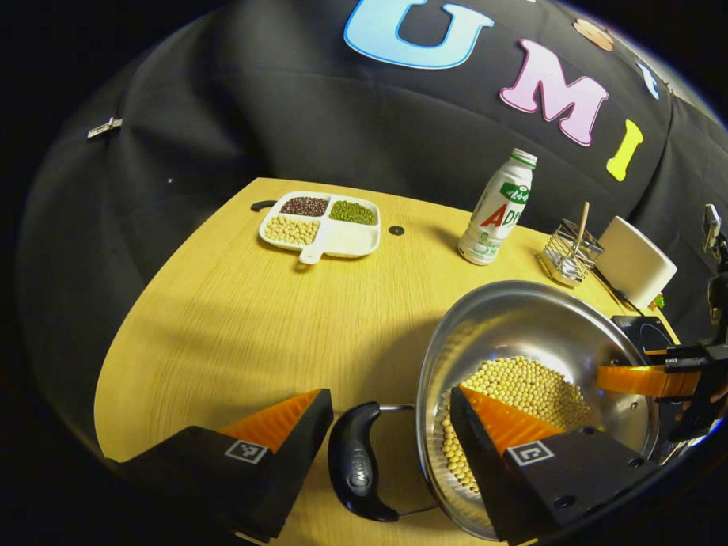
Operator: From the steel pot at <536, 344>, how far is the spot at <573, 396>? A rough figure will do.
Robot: 0.09 m
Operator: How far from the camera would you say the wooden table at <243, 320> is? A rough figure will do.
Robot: 0.21 m
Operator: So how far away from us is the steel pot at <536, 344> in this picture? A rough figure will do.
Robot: 0.22 m
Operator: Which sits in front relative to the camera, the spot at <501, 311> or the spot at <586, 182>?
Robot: the spot at <501, 311>
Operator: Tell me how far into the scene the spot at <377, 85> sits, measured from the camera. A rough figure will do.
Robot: 0.39 m
